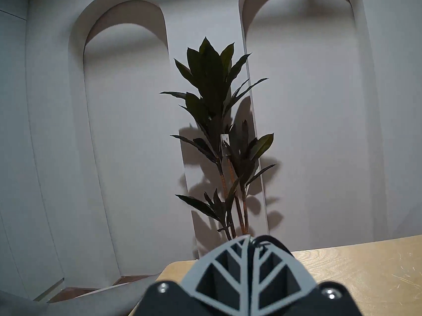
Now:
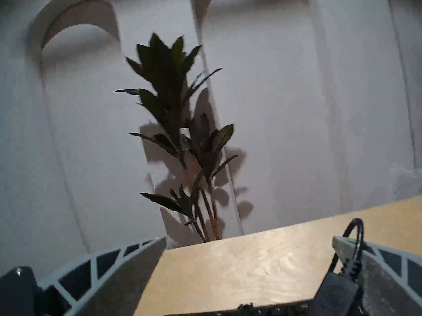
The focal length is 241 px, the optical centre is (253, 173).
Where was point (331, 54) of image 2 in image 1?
[376, 70]
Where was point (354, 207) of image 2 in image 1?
[388, 228]
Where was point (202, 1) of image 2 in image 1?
[250, 11]
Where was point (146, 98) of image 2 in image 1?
[191, 102]
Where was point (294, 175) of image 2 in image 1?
[328, 190]
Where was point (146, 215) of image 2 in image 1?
[177, 217]
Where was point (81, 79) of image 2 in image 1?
[125, 78]
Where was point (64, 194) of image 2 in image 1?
[98, 188]
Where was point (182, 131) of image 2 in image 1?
[222, 137]
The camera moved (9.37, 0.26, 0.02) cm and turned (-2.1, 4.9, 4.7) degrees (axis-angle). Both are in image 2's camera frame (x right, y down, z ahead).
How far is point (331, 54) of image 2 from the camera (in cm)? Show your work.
In image 1: (376, 70)
Lens distortion: too large to triangulate
Estimated depth: about 147.4 cm
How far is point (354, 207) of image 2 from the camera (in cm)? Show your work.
In image 1: (388, 228)
Lens distortion: too large to triangulate
Estimated depth: about 164.5 cm
